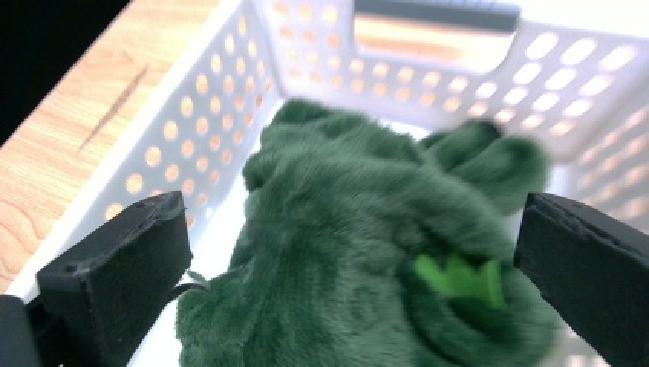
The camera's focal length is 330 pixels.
What's the range from the camera to the surface at (484, 332) in cm?
around 12.3 cm
Is there a dark green plush toy in this image? (Y/N)
Y
Straight-line distance, the surface at (358, 274) to the surface at (297, 285) in cm?
around 2.4 cm
Find a white perforated basket. Give the pixel, then the depth in cm. If something is missing from the image, reply "None".
(190, 138), 17.1 cm
